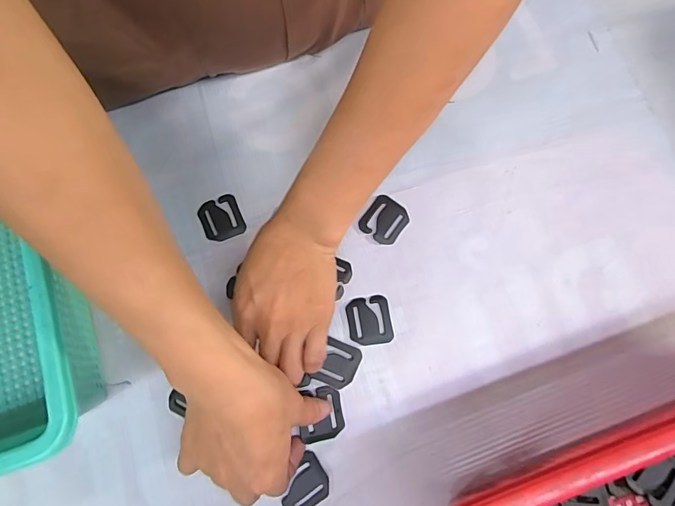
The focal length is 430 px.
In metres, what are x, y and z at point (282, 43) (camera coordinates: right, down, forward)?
(-0.044, -0.168, 0.345)

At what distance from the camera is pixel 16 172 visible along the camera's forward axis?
0.638 feet

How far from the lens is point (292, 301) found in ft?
0.953

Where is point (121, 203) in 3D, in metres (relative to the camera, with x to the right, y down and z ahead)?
(-0.110, -0.025, 0.220)

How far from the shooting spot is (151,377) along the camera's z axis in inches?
13.63

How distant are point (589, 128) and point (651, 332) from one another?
7.29 inches

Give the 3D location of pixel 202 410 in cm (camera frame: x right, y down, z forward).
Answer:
(-7.9, 9.2, 25.2)

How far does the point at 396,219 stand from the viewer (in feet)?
1.232

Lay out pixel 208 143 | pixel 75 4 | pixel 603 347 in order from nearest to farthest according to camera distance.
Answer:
pixel 75 4, pixel 603 347, pixel 208 143

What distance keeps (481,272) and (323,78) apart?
231 millimetres

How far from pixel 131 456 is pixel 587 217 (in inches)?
16.61

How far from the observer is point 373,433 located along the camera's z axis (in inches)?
13.12

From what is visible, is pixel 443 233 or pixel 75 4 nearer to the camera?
pixel 75 4

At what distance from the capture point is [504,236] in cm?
37.2

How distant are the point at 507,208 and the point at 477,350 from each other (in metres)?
0.126

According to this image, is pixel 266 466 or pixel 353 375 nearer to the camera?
pixel 266 466

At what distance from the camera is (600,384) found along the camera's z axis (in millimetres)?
328

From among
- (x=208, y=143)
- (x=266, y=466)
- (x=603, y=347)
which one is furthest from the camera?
(x=208, y=143)

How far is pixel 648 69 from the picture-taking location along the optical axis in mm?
415

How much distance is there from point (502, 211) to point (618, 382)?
0.523 feet

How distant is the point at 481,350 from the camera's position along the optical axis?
13.55 inches

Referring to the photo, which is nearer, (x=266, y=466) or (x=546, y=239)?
(x=266, y=466)

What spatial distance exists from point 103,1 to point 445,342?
349 millimetres
